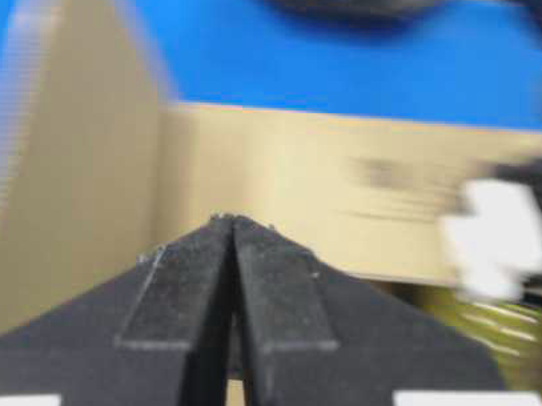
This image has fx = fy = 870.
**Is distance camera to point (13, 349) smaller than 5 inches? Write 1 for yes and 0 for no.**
1

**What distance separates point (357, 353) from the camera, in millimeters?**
95 millimeters

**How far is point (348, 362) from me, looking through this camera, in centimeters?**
9.3 centimeters

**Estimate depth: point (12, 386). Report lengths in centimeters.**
8.7 centimeters

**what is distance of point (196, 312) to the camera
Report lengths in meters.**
0.102 meters

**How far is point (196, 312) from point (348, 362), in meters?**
0.020 meters

